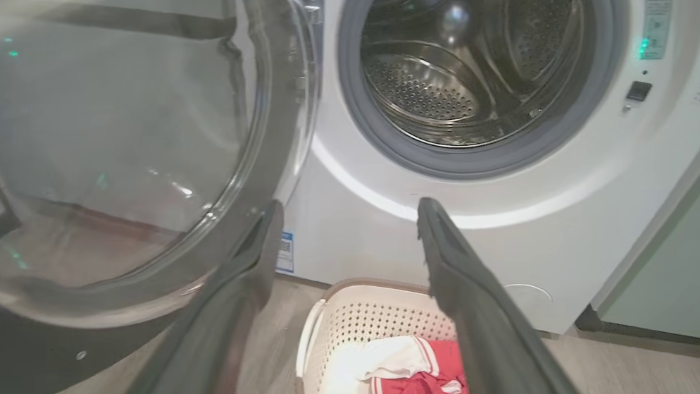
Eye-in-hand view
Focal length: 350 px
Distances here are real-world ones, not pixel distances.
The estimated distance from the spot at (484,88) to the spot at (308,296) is 59.6 cm.
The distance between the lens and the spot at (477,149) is 50.4 cm.
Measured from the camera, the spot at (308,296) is 72.0 cm away.
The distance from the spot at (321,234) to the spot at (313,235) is 1.7 cm.
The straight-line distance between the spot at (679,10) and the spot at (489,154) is 26.1 cm.
